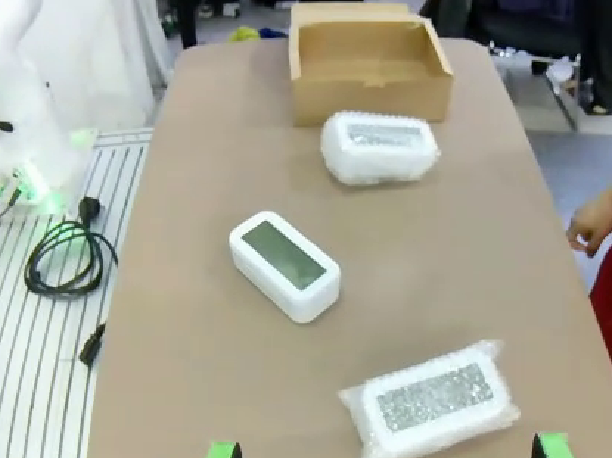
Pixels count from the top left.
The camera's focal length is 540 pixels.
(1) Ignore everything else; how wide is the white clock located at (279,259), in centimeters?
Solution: Maybe 8 cm.
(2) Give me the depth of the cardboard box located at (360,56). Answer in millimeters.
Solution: 901 mm, roughly.
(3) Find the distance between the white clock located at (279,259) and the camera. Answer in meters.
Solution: About 0.60 m from the camera.
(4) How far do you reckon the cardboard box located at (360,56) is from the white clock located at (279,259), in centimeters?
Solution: Around 51 cm, point to point.
